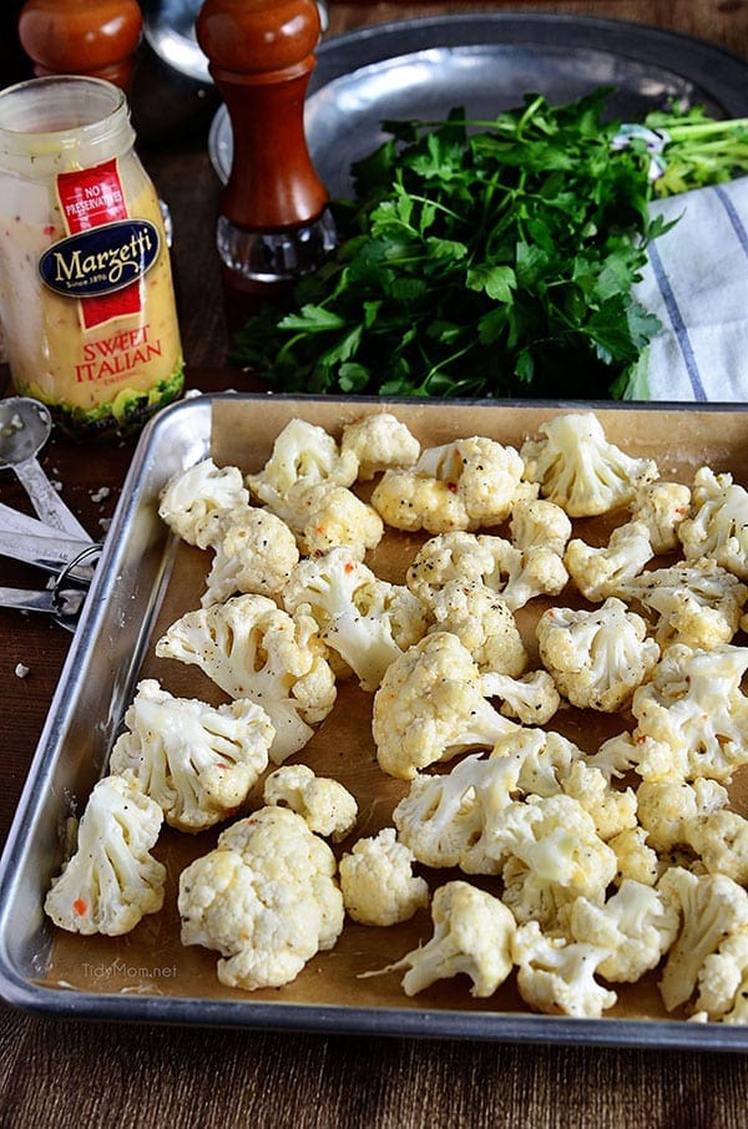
Depth to the marzetti label, please.
79.9cm.
Could you estimate how far point 606,925 is from the camera?
It's 61.7cm away.
Is point 418,821 more distant from the camera than 100cm?
Nope.
From this vantage point, how far off is point 40,310?
It's about 80.8cm away.
So how far away from us is point 635,828 in this picture?
The camera is 65.1cm from point 635,828.
